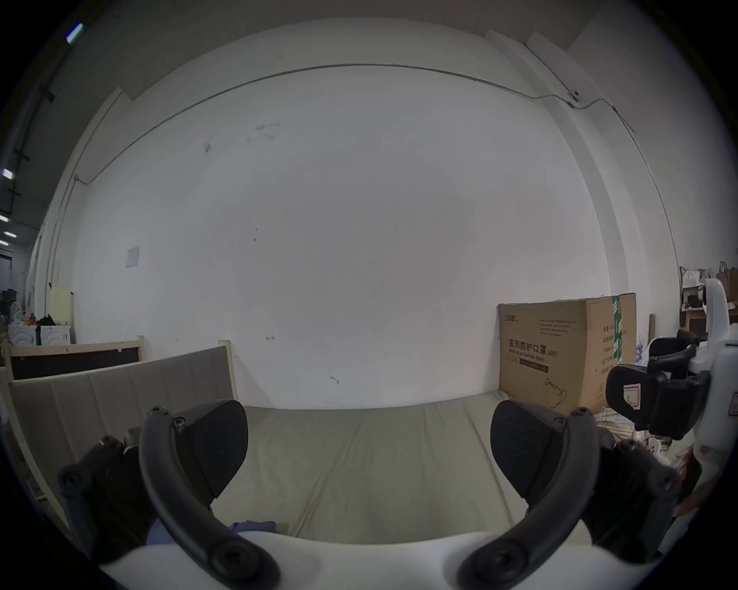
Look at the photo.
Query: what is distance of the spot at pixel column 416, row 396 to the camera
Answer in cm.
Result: The spot at pixel column 416, row 396 sits 104.4cm from the camera.
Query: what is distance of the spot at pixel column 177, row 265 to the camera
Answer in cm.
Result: The spot at pixel column 177, row 265 sits 106.9cm from the camera.
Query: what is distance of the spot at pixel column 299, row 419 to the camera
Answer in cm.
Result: The spot at pixel column 299, row 419 sits 89.8cm from the camera.
